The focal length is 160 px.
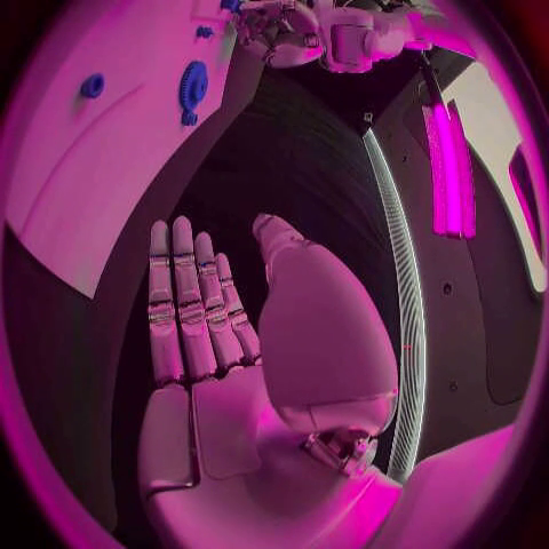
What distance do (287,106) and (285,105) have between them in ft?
0.080

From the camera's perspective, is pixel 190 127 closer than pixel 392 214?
Yes

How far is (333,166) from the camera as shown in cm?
109.5

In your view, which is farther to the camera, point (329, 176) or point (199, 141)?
point (329, 176)

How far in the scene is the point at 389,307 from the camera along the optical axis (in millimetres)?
938

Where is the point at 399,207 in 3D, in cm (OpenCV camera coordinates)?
(125.5, -51.8, 112.3)

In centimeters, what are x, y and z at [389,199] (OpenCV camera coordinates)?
(122.9, -61.7, 123.3)

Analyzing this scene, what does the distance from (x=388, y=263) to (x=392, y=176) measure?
0.886m

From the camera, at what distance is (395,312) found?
95.3 centimetres

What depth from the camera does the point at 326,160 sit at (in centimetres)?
108.0

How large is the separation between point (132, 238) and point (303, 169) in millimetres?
1019

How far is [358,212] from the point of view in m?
1.051

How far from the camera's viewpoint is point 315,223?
2.754 ft

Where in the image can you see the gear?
(192, 84)

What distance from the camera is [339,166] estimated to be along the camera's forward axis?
1.136 m

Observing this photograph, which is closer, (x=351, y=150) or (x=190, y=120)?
(x=190, y=120)

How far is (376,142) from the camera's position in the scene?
151.5 centimetres

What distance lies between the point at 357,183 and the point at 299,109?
85.7cm
